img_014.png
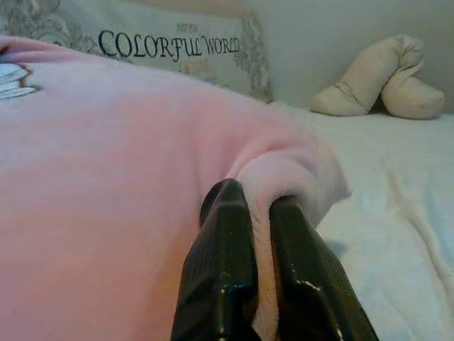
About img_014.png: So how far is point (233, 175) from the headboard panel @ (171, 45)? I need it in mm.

about 841mm

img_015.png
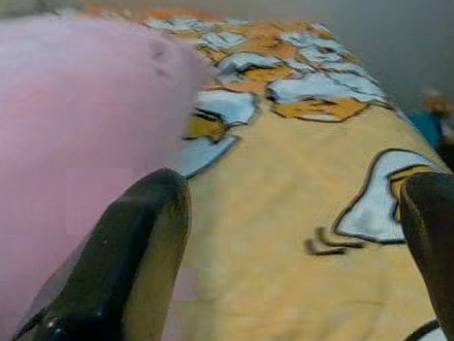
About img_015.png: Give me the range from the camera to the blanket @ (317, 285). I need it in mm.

about 280mm

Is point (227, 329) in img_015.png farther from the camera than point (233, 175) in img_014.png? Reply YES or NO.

YES

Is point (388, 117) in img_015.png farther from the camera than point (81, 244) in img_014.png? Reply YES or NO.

YES

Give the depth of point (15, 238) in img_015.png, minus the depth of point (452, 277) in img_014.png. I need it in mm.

-125mm

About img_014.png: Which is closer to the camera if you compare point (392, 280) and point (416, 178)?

point (392, 280)

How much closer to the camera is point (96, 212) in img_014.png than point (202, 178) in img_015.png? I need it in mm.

288mm

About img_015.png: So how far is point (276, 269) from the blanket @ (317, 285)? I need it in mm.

about 30mm

